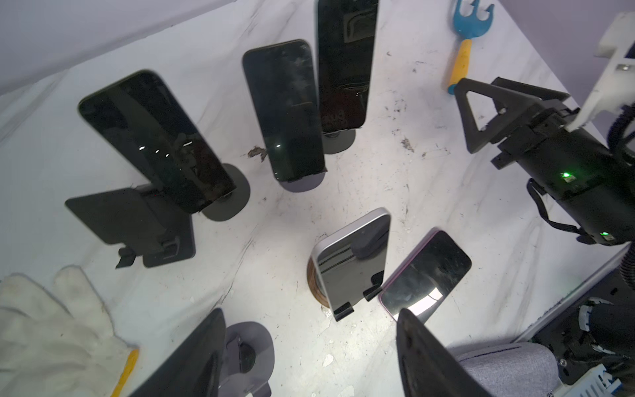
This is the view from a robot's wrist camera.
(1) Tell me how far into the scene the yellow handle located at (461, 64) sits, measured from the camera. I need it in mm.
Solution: It's about 401 millimeters away.
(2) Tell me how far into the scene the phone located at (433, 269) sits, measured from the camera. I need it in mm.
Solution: It's about 342 millimeters away.
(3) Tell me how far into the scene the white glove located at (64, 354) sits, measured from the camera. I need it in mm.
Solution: It's about 289 millimeters away.
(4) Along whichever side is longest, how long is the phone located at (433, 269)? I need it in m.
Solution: close to 0.145 meters
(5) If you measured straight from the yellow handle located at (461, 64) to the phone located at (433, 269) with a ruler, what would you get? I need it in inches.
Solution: My estimate is 13.5 inches.
